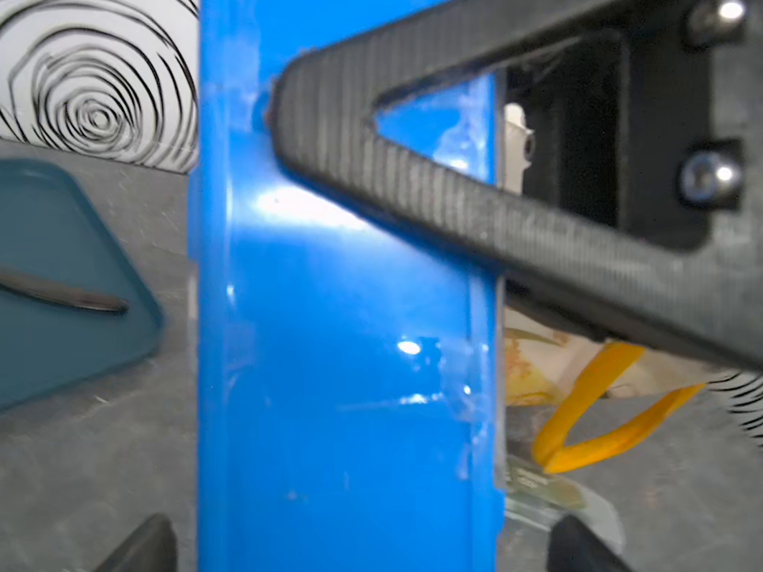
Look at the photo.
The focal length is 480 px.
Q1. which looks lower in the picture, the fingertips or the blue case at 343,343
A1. The fingertips are lower in the picture.

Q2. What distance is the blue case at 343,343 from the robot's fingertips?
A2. The straight-line distance between the gripper tips and the blue case at 343,343 is 43 mm.

